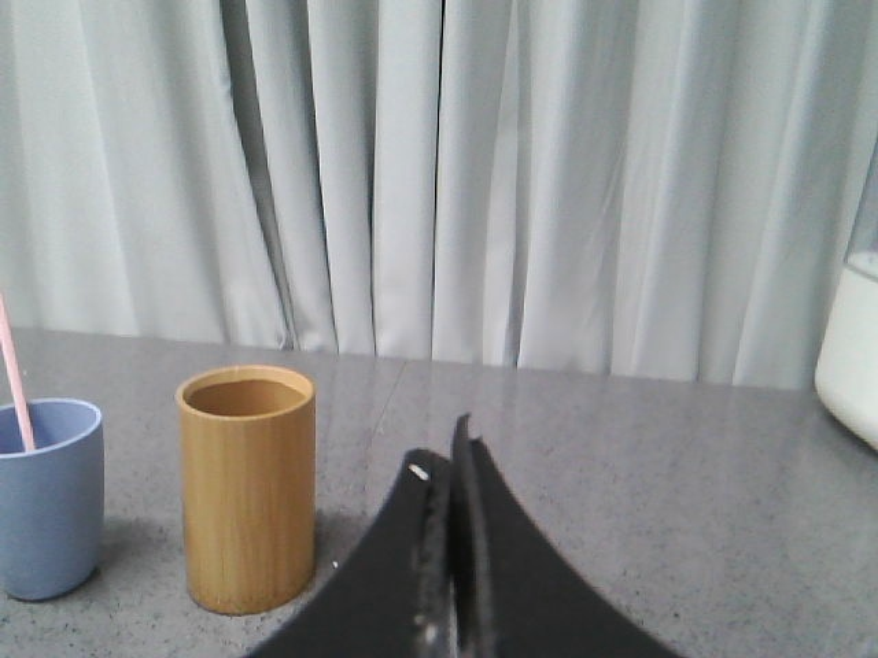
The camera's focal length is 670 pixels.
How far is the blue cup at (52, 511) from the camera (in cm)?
41.5
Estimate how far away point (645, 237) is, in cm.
77.9
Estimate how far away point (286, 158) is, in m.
0.79
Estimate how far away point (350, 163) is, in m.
0.79
